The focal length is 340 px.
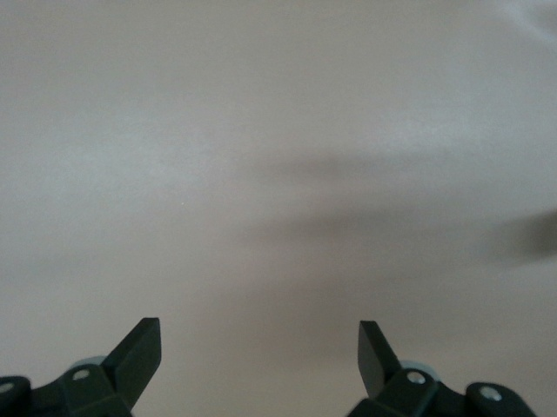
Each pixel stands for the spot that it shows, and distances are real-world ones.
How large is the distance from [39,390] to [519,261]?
0.654 metres

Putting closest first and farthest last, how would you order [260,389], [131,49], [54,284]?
[131,49] < [54,284] < [260,389]

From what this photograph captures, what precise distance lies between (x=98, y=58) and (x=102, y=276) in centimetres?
30.8

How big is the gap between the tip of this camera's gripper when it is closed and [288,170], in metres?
0.360

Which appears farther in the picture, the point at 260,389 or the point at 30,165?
the point at 260,389

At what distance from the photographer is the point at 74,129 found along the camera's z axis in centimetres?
46.5

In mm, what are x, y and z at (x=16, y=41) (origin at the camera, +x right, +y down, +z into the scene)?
(-350, -227, 444)

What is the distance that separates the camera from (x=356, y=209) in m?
0.519

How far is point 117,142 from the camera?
1.552 feet

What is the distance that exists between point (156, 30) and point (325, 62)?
0.787 feet

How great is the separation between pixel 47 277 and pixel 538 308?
31.03 inches

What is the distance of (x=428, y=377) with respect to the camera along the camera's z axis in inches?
4.09

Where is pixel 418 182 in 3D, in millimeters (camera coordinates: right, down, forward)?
(213, -47, 523)

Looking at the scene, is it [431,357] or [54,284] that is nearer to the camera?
[54,284]

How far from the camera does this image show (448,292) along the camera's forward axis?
0.551m

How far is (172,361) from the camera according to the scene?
0.523 m

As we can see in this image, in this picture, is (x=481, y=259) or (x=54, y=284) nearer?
(x=54, y=284)

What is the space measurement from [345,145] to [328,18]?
7.12 inches

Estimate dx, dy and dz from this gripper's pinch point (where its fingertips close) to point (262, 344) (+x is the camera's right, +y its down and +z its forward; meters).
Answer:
(-0.019, 0.148, 0.369)

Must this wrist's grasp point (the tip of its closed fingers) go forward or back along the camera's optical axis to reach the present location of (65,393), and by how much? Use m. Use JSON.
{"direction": "back", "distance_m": 0.069}

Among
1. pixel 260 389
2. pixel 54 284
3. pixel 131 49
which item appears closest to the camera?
pixel 131 49

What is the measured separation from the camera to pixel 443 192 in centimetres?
52.9

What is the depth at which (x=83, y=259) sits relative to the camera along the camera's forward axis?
48.9 centimetres

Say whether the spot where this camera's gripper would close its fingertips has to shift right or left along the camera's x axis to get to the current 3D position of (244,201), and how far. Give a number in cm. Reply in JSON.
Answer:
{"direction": "left", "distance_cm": 4.3}

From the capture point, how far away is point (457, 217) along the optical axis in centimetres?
53.7

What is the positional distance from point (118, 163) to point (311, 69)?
30.6 centimetres

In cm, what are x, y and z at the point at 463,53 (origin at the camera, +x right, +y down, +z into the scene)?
(27.4, -24.0, 50.3)
